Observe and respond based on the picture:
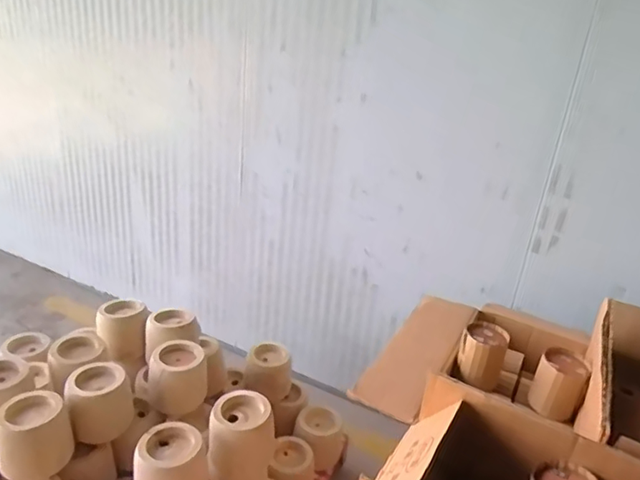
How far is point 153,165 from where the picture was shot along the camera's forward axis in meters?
2.053

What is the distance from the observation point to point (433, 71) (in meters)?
1.421

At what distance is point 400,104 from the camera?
1480 mm

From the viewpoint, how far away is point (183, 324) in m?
1.422

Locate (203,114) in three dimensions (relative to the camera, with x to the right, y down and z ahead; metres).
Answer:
(-0.397, -0.430, 1.826)

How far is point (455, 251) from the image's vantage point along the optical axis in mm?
1535

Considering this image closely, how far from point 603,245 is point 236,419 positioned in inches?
38.85

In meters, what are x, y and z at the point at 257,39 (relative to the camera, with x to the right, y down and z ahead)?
(-0.187, -0.602, 1.605)

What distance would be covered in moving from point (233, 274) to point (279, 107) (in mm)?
655

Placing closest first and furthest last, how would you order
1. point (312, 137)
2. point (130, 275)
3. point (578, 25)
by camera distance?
1. point (578, 25)
2. point (312, 137)
3. point (130, 275)

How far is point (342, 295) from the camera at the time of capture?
179.2 cm

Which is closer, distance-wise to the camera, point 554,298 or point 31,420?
point 31,420

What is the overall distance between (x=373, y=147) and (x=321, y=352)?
769mm

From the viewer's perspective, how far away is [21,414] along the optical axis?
106.1cm

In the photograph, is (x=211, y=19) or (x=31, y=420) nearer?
(x=31, y=420)

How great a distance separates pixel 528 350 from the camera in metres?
1.212

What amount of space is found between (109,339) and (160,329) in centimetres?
13.7

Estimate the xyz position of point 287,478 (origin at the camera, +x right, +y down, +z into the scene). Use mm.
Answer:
(-81, 585, 1310)

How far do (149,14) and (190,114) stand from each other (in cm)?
34.5

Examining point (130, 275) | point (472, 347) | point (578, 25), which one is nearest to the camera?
point (472, 347)

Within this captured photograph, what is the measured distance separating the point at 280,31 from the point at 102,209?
1.170 metres

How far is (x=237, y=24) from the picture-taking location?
1.615 m
